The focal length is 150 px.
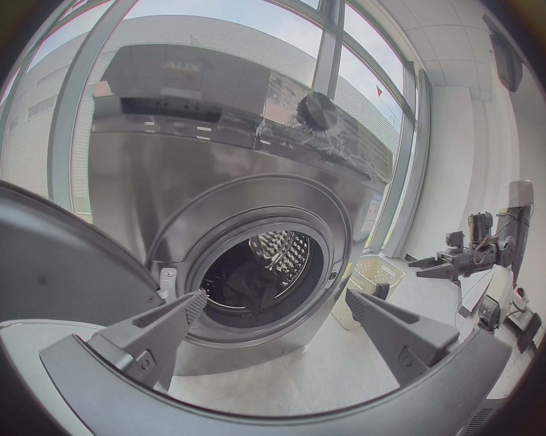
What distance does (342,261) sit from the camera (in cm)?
37.2

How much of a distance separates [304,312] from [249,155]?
0.440m

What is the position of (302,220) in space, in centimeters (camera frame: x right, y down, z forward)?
(5.3, 0.4, 26.0)

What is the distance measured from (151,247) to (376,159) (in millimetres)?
450

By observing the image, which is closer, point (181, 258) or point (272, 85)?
point (272, 85)

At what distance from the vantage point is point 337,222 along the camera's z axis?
30.2 cm

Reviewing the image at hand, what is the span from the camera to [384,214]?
1.668 m

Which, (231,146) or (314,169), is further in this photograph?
(314,169)

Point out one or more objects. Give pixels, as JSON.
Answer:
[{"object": "open door", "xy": [57, 255]}]

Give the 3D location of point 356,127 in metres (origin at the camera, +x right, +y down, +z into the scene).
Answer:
(0.161, -0.175, 0.232)

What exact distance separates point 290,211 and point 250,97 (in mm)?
175

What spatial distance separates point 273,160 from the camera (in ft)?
0.627

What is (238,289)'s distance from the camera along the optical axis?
39.4 cm

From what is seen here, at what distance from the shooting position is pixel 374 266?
34.21 inches

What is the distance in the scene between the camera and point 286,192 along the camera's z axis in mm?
225

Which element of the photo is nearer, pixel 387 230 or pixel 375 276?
pixel 375 276

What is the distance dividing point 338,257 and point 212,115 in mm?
391

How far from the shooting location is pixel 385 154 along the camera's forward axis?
0.297 meters
